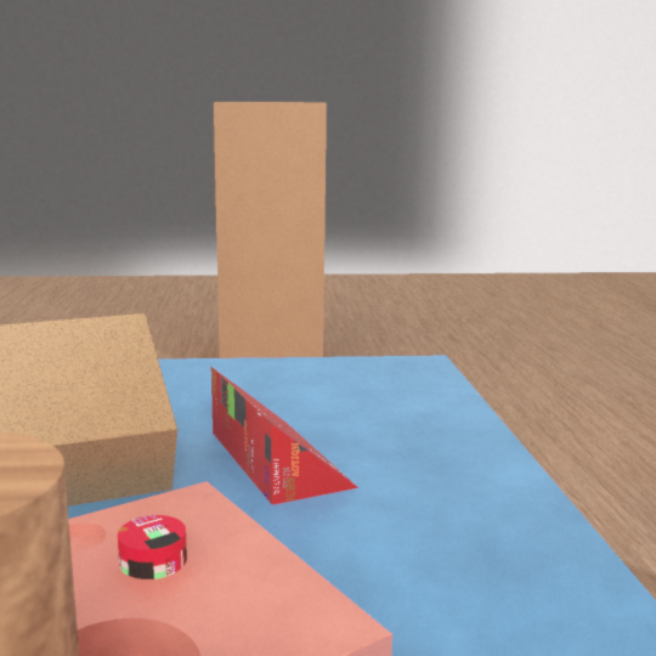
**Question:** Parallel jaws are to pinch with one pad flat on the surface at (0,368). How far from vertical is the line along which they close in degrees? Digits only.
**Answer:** 26

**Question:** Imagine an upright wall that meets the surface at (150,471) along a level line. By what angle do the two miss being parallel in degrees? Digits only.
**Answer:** 26

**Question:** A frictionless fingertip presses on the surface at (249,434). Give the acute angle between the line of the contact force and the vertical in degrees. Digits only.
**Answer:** 90

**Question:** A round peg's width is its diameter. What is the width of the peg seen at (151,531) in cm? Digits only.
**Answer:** 2.6

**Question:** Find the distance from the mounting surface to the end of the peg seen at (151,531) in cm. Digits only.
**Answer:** 1.2

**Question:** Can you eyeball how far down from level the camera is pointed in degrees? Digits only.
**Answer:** 15

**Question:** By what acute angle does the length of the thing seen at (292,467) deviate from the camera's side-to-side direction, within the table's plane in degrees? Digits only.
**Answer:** 64

